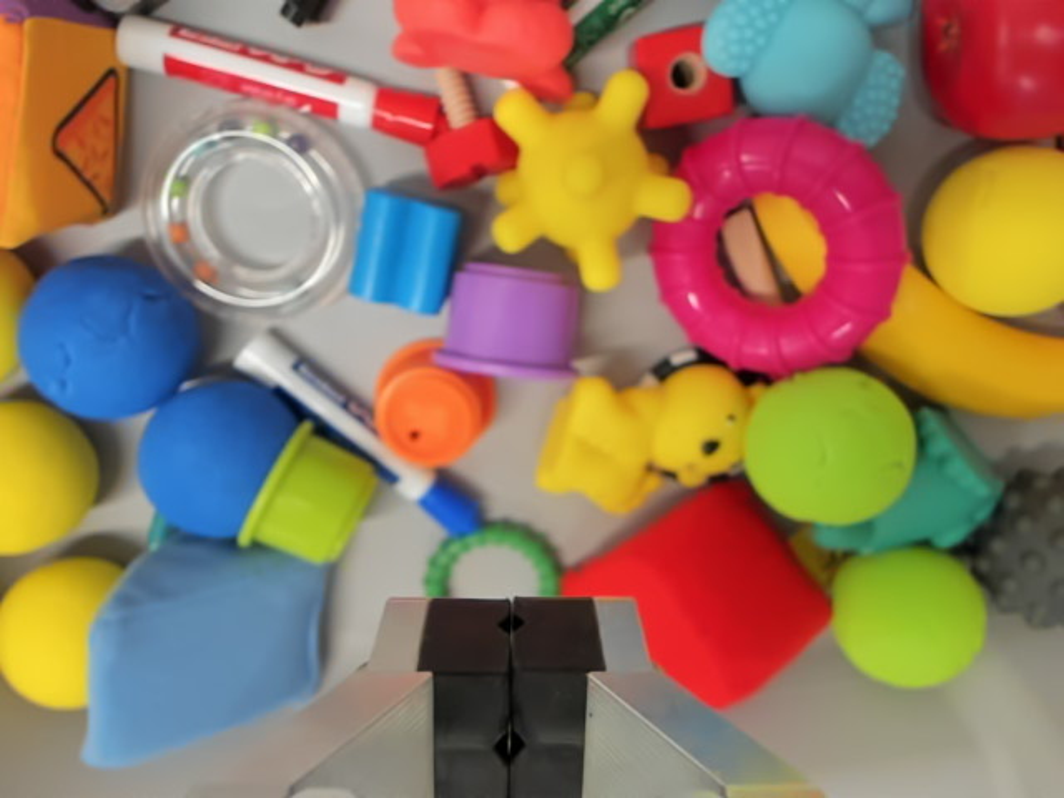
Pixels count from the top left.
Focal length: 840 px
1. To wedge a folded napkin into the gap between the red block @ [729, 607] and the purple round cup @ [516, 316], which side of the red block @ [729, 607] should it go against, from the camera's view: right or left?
Left.
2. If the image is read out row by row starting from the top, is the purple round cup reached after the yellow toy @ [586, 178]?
Yes.
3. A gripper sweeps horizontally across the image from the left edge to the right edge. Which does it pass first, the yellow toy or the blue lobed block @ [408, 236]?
The blue lobed block.
